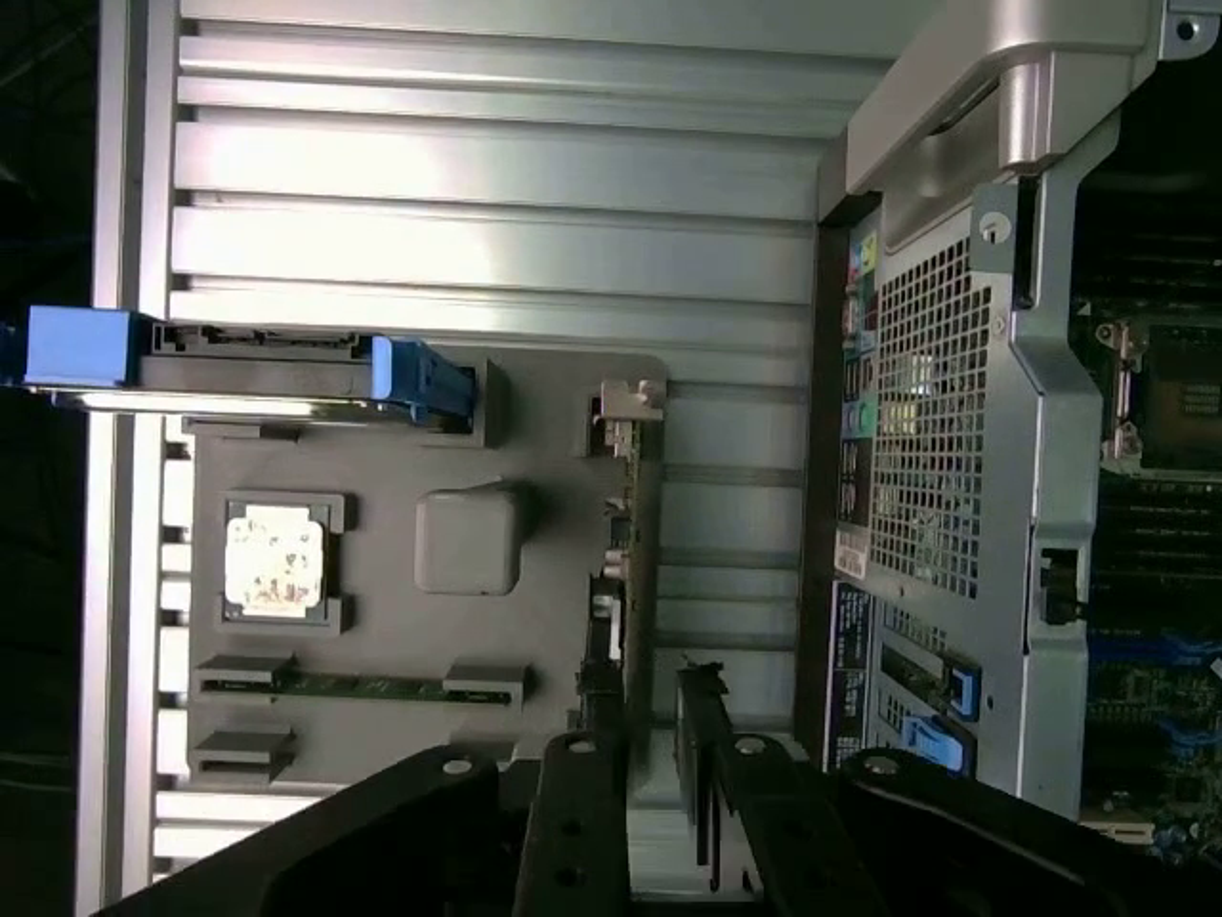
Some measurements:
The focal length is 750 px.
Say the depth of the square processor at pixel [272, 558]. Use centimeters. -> I'd estimate 33.6 centimeters.
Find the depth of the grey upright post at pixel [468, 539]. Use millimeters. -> Depth: 213 millimeters.
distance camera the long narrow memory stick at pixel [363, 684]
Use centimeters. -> 34.0 centimeters.
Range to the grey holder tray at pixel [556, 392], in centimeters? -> About 35.3 centimeters from the camera.
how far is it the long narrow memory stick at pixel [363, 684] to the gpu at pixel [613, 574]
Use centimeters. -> Around 13.8 centimeters.
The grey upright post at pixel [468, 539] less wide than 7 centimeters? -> yep
